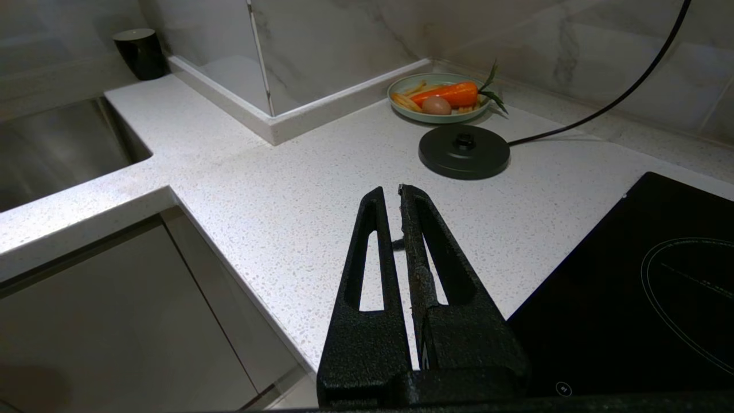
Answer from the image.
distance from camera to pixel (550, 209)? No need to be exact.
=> It's about 47 centimetres away.
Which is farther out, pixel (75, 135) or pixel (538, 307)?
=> It would be pixel (75, 135).
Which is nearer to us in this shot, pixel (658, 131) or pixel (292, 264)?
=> It's pixel (292, 264).
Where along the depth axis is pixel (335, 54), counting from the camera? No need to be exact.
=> Close to 62 centimetres.
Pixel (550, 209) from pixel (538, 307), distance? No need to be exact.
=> Roughly 16 centimetres in a straight line.
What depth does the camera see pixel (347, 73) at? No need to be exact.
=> Estimated at 66 centimetres.
